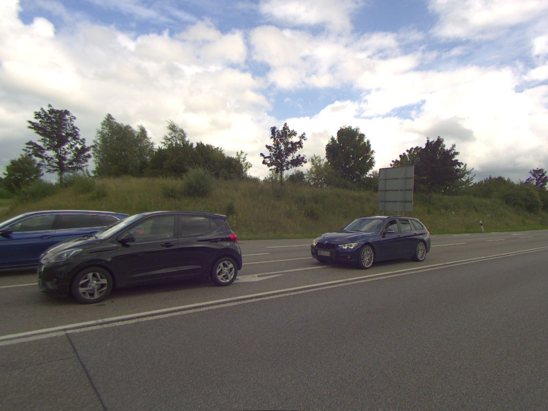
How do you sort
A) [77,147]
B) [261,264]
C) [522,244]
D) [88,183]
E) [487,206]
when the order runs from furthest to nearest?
[487,206] → [77,147] → [88,183] → [522,244] → [261,264]

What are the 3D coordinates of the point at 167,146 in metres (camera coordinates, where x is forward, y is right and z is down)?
(36.54, -11.55, -6.12)

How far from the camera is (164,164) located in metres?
35.6

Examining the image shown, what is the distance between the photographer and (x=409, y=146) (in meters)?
51.7

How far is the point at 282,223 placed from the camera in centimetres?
2555

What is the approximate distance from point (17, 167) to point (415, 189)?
216 ft

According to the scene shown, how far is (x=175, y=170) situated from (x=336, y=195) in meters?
16.7

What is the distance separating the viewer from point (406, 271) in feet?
28.5

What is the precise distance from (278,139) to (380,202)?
1125 cm

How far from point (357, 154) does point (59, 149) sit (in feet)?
108

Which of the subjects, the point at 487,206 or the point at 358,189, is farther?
the point at 487,206

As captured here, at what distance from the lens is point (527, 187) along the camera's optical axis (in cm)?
5545

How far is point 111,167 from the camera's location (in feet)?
136

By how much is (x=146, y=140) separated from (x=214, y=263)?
131 ft

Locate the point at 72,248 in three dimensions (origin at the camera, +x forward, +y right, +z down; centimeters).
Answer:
(533, -321, 65)

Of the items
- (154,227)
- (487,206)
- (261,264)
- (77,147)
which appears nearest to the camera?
(154,227)

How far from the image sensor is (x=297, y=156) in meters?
29.6

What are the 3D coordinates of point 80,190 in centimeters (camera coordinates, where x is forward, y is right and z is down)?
(2665, -1533, -112)

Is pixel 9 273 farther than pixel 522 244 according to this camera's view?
No

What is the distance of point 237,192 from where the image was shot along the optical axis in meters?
28.4

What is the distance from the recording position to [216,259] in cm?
681

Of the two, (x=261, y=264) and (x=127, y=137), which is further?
(x=127, y=137)

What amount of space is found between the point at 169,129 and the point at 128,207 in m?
14.8
